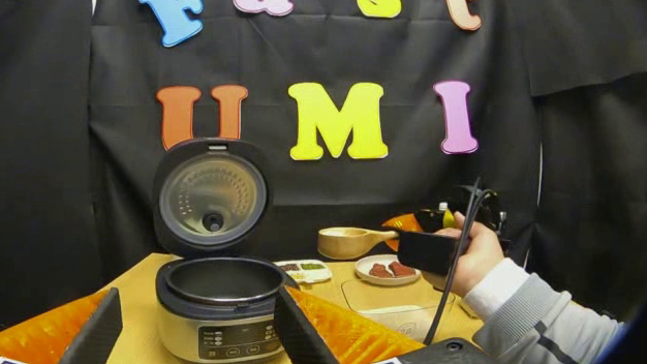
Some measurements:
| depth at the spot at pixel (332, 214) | 44.5 inches. |
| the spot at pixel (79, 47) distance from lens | 32.4 inches. |
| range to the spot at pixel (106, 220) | 38.7 inches. |
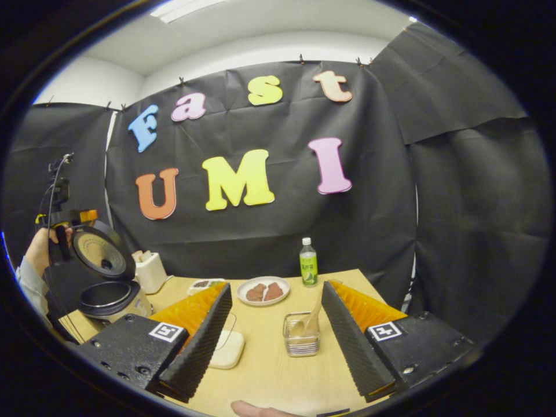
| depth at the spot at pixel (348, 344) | 2.8 inches. |
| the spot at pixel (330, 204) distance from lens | 33.4 inches. |
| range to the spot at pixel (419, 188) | 28.7 inches. |
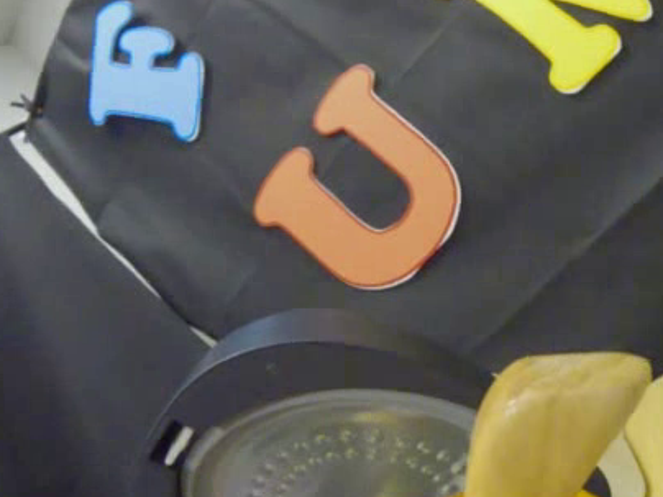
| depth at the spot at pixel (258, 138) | 32.2 inches. |
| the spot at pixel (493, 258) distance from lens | 27.2 inches. |
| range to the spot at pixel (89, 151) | 39.7 inches. |
